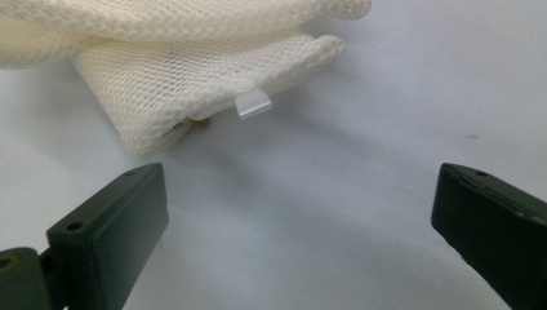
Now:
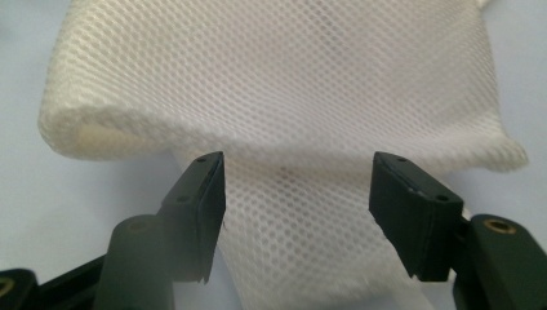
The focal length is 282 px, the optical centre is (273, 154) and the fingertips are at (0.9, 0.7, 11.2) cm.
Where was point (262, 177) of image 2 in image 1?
[151, 61]
